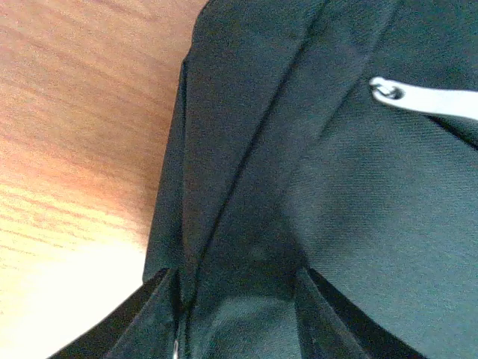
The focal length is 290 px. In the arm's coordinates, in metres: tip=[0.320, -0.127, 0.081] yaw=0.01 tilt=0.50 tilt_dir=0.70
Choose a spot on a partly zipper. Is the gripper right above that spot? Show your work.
Partly zipper: at (453, 104)
Where the gripper would land: (233, 281)
Error right in the image ~ 0.083 m
Error up in the image ~ 0.061 m
Image right, in the arm's axes = (cos(yaw), sin(yaw)) = (cos(0.01), sin(0.01)) = (1.000, 0.010)
Image up, in the arm's axes = (-sin(yaw), cos(yaw)) = (-0.010, 1.000)
Move = error right * image right + error up * image up = 0.083 * (1.000, 0.010) + 0.061 * (-0.010, 1.000) = (0.082, 0.062) m
Target = tip + move = (0.320, -0.127) + (0.082, 0.062) = (0.402, -0.065) m
Length of the move = sqrt(0.082**2 + 0.062**2) = 0.103 m
Lined up (within 0.02 m)? 0.103 >= 0.02, so no
